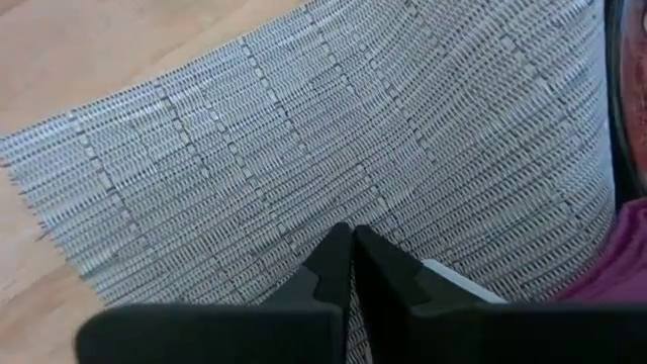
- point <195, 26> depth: 9 cm
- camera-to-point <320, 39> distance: 11 cm
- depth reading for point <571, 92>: 10 cm
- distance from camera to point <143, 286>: 9 cm
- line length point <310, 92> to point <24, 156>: 8 cm
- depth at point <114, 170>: 9 cm
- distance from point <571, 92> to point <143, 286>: 14 cm
